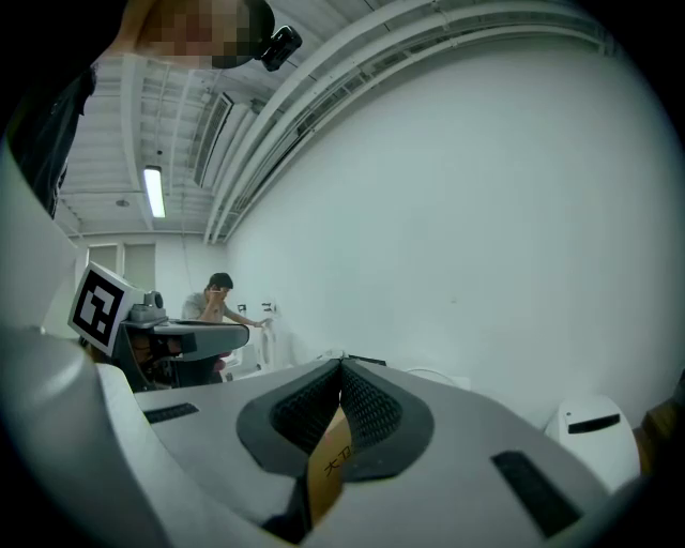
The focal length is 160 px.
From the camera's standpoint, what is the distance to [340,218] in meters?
1.08

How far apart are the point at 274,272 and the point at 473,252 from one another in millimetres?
1752

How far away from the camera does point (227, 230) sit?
9.841ft

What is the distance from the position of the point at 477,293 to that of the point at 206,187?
3.25 metres

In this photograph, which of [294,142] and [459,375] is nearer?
[459,375]

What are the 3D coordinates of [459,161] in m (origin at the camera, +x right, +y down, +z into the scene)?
(0.570, -0.558, 0.584)

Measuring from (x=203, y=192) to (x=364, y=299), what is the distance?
2.86m

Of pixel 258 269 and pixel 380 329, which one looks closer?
pixel 380 329

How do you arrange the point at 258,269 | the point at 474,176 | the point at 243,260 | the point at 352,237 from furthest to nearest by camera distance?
1. the point at 243,260
2. the point at 258,269
3. the point at 352,237
4. the point at 474,176

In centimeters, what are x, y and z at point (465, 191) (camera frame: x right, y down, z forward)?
(56.9, -39.4, 59.3)

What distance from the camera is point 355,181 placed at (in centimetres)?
98.4

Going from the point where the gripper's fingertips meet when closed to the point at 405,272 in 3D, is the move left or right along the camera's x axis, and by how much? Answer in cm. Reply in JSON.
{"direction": "right", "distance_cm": 33.6}

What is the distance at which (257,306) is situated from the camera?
2.10 meters

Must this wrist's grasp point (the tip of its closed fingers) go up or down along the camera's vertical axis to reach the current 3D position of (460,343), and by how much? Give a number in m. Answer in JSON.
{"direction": "down", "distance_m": 0.266}

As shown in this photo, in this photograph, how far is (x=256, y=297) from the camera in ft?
6.92

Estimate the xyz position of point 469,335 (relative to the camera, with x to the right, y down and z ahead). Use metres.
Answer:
(0.585, 0.276, 0.608)

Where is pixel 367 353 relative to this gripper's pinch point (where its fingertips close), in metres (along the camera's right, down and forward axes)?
(0.170, 0.451, 0.871)

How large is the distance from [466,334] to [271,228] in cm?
198.7

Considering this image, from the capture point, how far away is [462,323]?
631 millimetres

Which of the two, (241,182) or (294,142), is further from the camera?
(241,182)

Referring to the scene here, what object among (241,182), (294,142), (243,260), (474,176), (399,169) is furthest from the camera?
(243,260)

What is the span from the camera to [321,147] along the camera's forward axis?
3.892 ft

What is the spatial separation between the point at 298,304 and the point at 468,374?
1344 mm

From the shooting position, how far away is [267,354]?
1.46m

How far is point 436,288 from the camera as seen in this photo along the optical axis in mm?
714

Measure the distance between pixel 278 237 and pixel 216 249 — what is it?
2.78m

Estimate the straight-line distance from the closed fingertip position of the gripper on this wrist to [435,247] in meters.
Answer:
0.78
